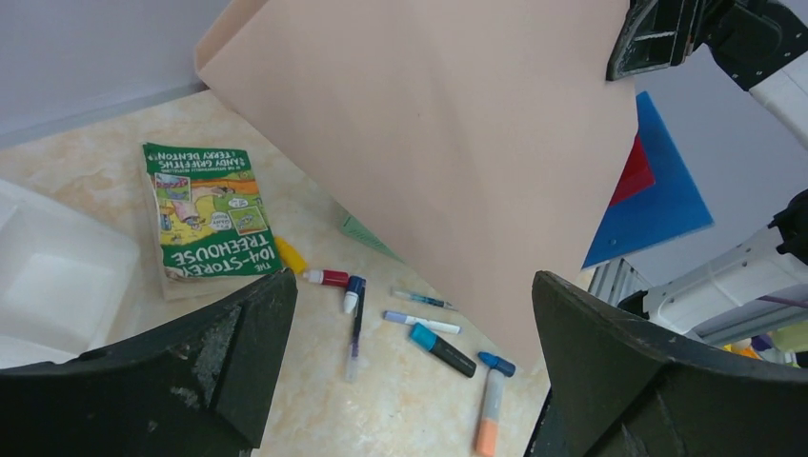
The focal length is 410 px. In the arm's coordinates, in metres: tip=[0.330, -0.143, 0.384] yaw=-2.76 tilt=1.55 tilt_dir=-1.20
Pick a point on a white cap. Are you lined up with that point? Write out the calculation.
White cap: pixel (352, 297)
Spot straight below the gripper: (257, 454)
Error right in the picture ≈ 0.076 m
Error up in the picture ≈ 0.190 m
Picture right, in the arm's axes = (cos(yaw), sin(yaw)) = (cos(-2.76), sin(-2.76)) = (-0.928, -0.372)
Picture up, in the arm's axes = (-sin(yaw), cos(yaw)) = (0.372, -0.928)
Move = error right · picture right + error up · picture up = 0.076 · (-0.928, -0.372) + 0.190 · (0.372, -0.928) = (0.000, -0.205) m
Goal = tip + move = (0.330, -0.143) + (0.000, -0.205) = (0.330, -0.348) m
Distance to move = √(0.000² + (-0.205)²) = 0.205 m
Lined up (within 0.02 m)? 0.205 ≥ 0.02, so no
